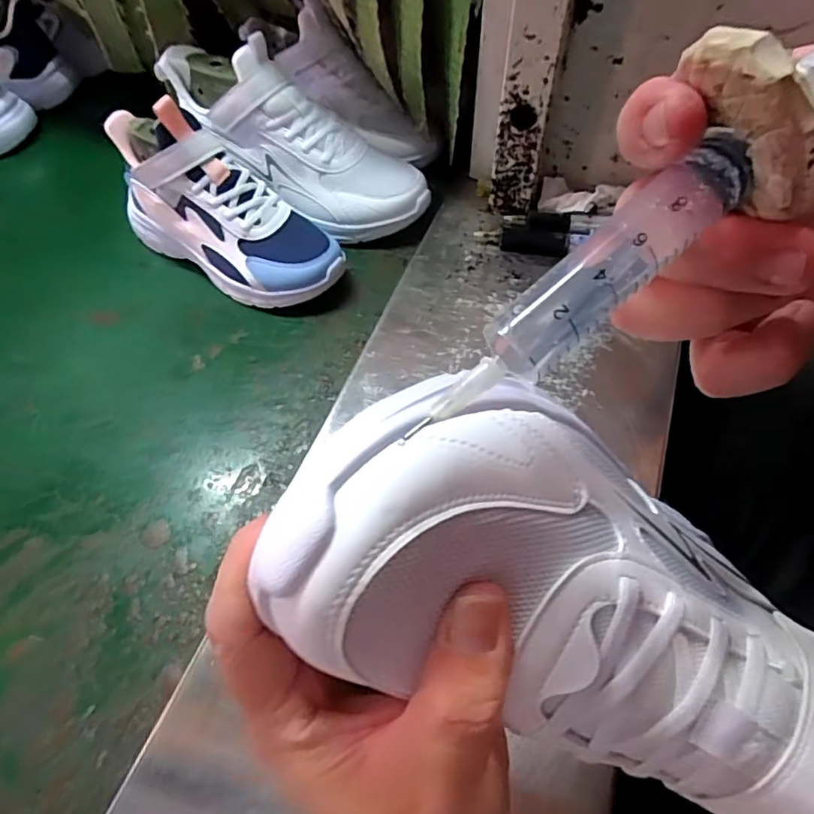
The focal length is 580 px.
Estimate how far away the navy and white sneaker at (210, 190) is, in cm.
51.4
